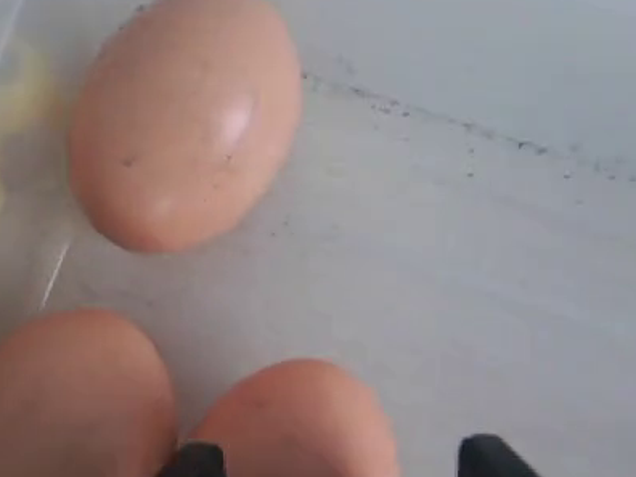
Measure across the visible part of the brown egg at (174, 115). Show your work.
True span: about 4.2 cm
Edges: (85, 80), (284, 158)
Span in pixels = sqrt((284 - 85)^2 + (158 - 80)^2) = 214 px
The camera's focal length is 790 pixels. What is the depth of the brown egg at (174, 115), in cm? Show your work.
Depth = focal length * true span / span in pixels = 790 * 4.2 / 214 = 15.5 cm
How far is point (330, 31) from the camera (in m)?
0.20
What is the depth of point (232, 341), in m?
0.19
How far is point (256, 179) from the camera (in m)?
0.16
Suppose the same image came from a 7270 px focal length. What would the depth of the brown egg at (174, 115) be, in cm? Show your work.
Depth = focal length * true span / span in pixels = 7270 * 4.2 / 214 = 142.7 cm
